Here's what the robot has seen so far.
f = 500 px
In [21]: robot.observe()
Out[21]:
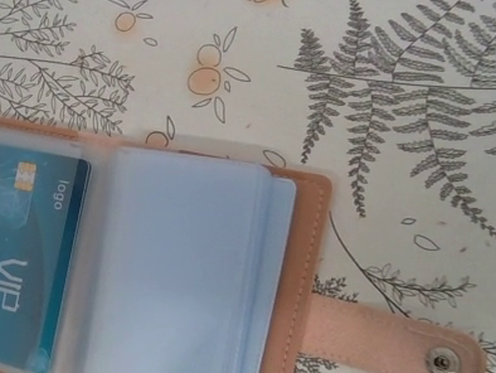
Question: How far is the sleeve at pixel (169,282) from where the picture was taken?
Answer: Roughly 174 mm.

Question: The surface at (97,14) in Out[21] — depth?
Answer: It's 206 mm away.

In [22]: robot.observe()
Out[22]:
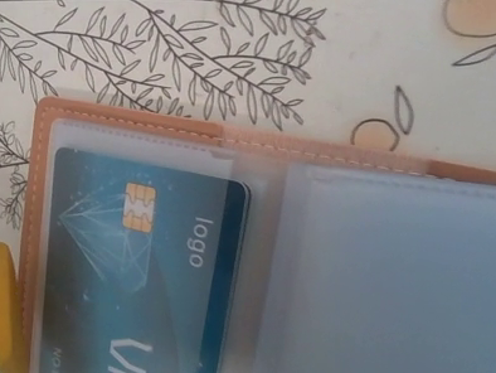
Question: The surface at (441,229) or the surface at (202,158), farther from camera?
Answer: The more distant is the surface at (202,158).

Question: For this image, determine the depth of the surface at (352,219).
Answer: The surface at (352,219) sits about 99 mm away.

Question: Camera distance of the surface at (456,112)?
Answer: Close to 100 mm.

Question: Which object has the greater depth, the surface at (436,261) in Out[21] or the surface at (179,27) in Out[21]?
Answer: It would be the surface at (179,27) in Out[21].

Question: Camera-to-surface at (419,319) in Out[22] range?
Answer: About 93 mm.

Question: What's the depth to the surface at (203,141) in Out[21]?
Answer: Maybe 192 mm.

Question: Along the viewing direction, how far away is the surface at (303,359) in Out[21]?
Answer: I'd say 175 mm.

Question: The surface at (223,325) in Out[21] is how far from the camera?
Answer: 170 mm.

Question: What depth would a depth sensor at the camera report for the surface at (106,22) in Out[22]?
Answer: 130 mm from the camera.

